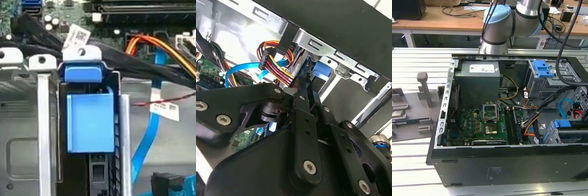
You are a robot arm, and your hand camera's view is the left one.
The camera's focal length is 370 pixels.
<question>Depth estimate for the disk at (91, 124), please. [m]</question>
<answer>I'd estimate 0.166 m.</answer>
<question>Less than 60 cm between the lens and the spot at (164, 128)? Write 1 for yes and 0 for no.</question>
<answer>1</answer>
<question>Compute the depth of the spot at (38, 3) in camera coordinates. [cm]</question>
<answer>The spot at (38, 3) sits about 30.2 cm away.</answer>
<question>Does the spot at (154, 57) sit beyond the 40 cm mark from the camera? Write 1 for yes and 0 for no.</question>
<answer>0</answer>
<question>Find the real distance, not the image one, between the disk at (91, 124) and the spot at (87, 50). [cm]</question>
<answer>Just about 3.3 cm.</answer>
